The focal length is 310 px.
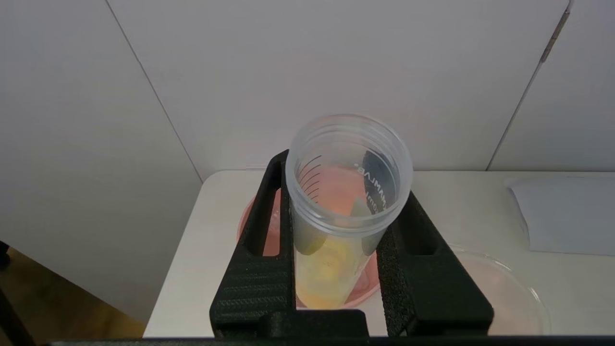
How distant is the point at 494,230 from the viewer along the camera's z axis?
349 mm

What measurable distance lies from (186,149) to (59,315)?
1176 millimetres

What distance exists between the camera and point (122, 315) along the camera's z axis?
110.4 centimetres

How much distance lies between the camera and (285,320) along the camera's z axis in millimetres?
62

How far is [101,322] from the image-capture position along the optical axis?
1.095m

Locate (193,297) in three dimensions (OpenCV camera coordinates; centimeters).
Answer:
(-12.0, 13.8, 33.6)

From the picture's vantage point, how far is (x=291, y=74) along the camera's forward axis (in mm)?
326

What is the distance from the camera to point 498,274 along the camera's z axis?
0.318 metres

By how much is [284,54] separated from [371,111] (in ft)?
0.382

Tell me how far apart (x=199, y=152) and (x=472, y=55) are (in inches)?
13.36

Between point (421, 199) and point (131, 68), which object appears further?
point (421, 199)

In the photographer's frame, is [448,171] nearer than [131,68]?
No

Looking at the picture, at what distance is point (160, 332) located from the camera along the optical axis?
0.316m

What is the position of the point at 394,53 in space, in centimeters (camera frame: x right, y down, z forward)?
(8.7, -11.4, 30.0)

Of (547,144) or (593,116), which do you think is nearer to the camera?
(593,116)

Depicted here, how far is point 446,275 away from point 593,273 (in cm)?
35.6

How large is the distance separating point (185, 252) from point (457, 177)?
0.355 meters

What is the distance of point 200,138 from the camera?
0.402 metres

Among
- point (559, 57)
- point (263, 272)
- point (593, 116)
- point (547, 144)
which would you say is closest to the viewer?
point (263, 272)

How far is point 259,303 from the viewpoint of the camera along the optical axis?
67mm

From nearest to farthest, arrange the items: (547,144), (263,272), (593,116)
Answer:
(263,272)
(593,116)
(547,144)

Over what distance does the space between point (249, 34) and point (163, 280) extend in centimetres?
64.7

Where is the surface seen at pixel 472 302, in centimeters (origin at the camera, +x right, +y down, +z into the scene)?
(3.6, 2.8, 6.6)
